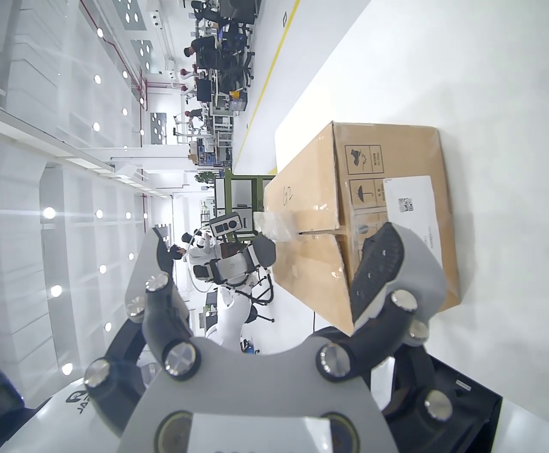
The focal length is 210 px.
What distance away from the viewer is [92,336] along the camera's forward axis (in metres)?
4.218

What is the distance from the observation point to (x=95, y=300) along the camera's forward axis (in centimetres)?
449.1

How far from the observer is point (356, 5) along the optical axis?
4.159ft

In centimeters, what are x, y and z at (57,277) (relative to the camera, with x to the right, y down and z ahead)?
(-401.4, 109.5, 370.6)

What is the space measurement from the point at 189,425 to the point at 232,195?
209.8 centimetres

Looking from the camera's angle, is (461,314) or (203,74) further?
(203,74)

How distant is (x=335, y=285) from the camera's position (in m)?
0.251

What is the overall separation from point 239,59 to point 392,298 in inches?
208.83

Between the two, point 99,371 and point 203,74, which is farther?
point 203,74

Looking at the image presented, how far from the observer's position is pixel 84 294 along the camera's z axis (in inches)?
167.14

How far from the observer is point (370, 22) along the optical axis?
338mm

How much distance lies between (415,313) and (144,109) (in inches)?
299.83

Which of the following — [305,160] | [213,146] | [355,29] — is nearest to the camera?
[305,160]

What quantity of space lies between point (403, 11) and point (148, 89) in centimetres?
756.3

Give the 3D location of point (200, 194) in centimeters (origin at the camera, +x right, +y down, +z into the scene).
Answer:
(-209.5, -78.6, 646.5)

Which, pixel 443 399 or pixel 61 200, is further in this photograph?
pixel 61 200

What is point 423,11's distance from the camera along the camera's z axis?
24.4cm

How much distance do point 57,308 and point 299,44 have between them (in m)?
5.794

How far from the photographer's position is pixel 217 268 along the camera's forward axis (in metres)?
0.383

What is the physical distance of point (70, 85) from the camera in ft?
12.079

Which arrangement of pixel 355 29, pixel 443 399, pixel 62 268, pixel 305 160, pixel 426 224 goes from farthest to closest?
1. pixel 62 268
2. pixel 355 29
3. pixel 305 160
4. pixel 426 224
5. pixel 443 399

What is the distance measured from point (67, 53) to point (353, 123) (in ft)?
19.381

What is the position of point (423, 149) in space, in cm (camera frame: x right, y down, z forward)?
(20.5, -9.2, 25.4)
